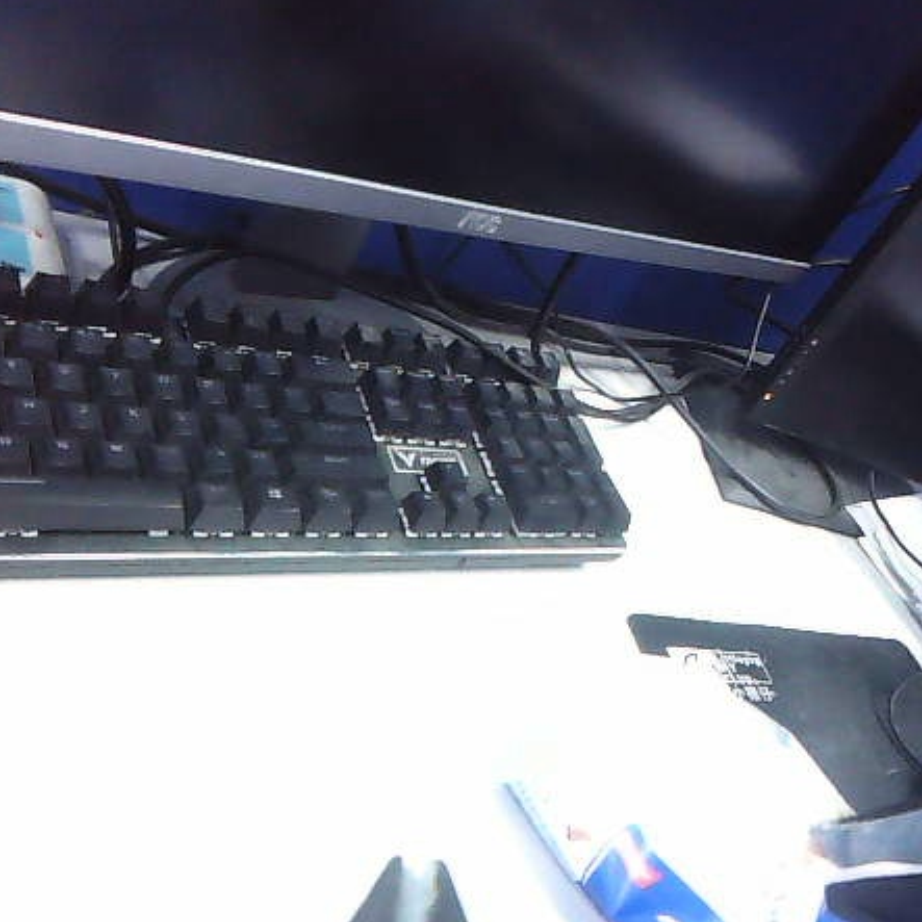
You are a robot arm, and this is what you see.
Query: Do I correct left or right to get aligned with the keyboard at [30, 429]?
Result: left
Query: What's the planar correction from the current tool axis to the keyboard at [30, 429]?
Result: left 0.171 m / down 0.071 m
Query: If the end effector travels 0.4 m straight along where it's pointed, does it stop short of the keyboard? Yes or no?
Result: no
